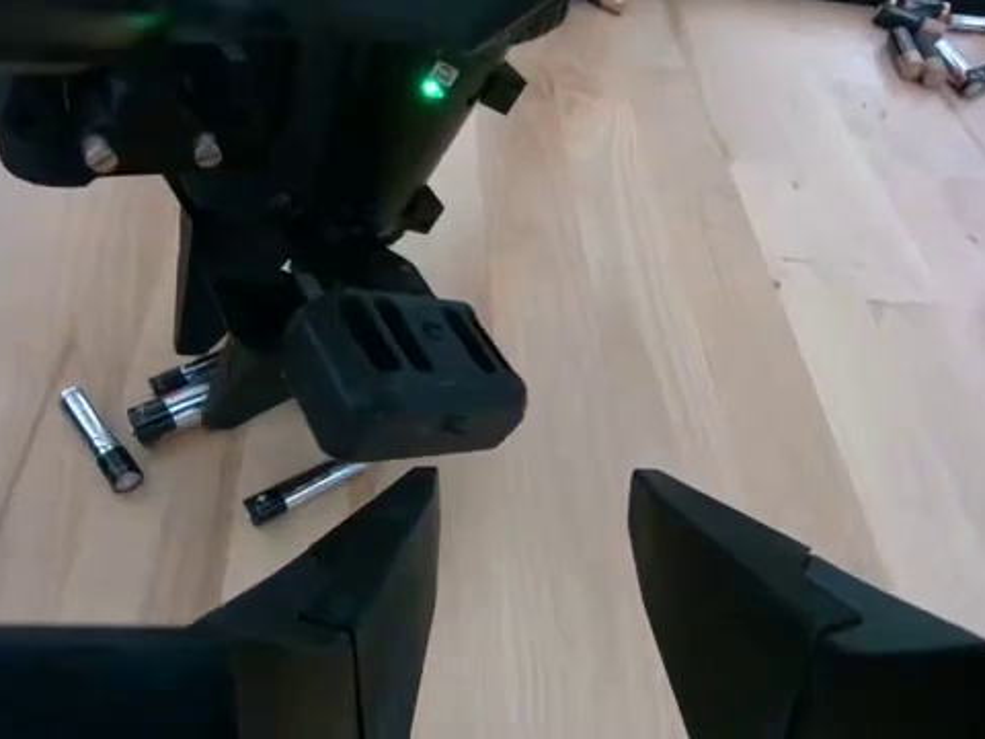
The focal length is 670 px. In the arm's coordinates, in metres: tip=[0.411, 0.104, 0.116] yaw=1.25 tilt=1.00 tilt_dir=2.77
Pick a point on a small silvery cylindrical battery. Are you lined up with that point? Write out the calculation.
Small silvery cylindrical battery: pixel (117, 464)
Going straight down, the gripper lands at: (479, 663)
Offset right in the picture ≈ -0.123 m
Offset up in the picture ≈ 0.055 m
Picture right, in the arm's axes = (cos(yaw), sin(yaw)) = (cos(1.25), sin(1.25)) = (0.315, 0.949)
Picture up, in the arm's axes = (-sin(yaw), cos(yaw)) = (-0.949, 0.315)
Move = offset right × picture right + offset up × picture up = -0.123 × (0.315, 0.949) + 0.055 × (-0.949, 0.315) = (-0.091, -0.099) m
Goal = tip + move = (0.411, 0.104) + (-0.091, -0.099) = (0.320, 0.005) m
Distance to move = √((-0.091)² + (-0.099)²) = 0.134 m
Lined up (within 0.02 m)? 0.134 ≥ 0.02, so no
